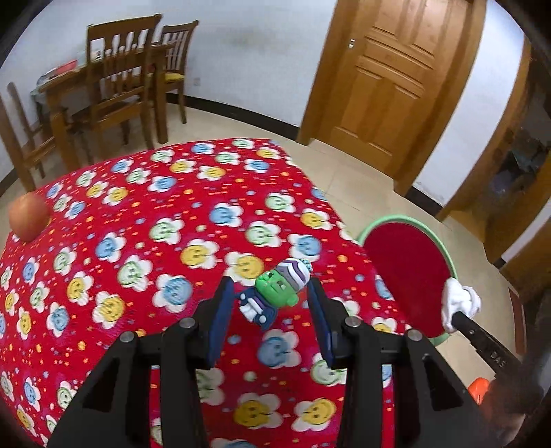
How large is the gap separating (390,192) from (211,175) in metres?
1.526

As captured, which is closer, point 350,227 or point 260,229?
point 260,229

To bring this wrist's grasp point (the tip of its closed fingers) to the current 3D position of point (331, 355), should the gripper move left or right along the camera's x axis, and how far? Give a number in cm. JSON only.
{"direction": "right", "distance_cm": 2.2}

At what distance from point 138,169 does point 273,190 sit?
21.2cm

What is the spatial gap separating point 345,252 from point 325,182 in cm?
115.9

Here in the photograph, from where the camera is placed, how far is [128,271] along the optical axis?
0.172m

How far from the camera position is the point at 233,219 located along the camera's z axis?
0.791ft

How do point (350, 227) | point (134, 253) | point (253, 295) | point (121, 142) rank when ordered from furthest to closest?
point (121, 142) > point (350, 227) > point (134, 253) > point (253, 295)

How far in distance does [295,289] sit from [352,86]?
1.713m

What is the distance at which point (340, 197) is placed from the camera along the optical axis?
1.259 meters

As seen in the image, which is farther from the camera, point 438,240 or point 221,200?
point 438,240

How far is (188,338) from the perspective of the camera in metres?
0.068

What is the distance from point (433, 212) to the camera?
136.6cm

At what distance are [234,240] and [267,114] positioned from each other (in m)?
1.651

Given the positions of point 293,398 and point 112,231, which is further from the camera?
point 112,231

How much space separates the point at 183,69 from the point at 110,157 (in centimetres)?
85.4

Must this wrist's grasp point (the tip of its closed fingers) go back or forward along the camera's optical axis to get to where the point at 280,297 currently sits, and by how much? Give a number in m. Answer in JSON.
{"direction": "back", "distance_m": 0.019}

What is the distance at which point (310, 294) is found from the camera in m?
0.109

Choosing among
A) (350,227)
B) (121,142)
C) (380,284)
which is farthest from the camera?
(121,142)

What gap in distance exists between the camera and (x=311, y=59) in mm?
1110

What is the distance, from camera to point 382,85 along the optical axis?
115.2 cm

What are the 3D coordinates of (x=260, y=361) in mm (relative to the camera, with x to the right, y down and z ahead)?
(-10, 108, 147)

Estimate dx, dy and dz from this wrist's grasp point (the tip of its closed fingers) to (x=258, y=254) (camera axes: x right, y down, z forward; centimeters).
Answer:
(-1.5, -0.8, 8.6)

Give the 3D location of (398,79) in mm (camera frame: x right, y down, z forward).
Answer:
(914, -1083, 1055)

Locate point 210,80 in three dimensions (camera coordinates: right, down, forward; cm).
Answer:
(-57.5, -134.9, 152.8)

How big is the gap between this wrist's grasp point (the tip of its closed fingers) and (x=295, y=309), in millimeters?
68

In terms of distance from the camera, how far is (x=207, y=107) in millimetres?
1727
